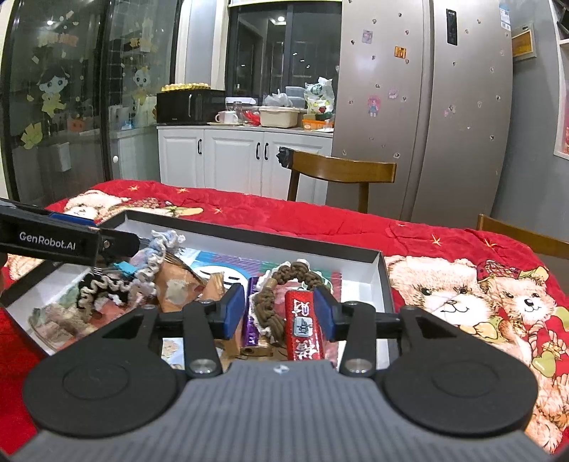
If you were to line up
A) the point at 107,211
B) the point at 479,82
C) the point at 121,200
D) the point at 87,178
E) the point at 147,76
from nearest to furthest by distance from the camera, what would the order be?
1. the point at 107,211
2. the point at 121,200
3. the point at 479,82
4. the point at 87,178
5. the point at 147,76

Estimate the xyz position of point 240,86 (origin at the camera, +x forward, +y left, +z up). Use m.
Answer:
(2.032, 0.352, 1.201)

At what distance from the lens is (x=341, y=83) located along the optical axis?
106.8 cm

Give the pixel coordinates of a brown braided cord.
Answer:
[274, 306]

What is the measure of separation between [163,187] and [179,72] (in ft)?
6.585

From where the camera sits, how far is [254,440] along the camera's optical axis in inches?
1.37

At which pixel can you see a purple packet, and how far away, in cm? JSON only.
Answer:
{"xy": [251, 320], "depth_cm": 18.7}

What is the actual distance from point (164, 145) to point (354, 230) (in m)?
1.896

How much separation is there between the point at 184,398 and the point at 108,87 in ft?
6.569

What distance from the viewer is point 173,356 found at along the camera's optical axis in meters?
0.164

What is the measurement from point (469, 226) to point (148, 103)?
7.813 feet

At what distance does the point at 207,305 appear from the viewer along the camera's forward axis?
0.093 meters

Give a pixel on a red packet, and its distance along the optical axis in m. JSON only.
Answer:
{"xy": [304, 325], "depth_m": 0.173}

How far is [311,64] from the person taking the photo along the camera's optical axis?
1770mm

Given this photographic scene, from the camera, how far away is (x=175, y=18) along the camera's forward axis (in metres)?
1.681

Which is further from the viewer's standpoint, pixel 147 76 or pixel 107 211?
pixel 147 76

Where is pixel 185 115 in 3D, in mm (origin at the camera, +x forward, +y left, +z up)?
(1712, 696, 806)

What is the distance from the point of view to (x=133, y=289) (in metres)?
0.185

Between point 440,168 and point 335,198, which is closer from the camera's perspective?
point 440,168

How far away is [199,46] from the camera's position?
1.838m
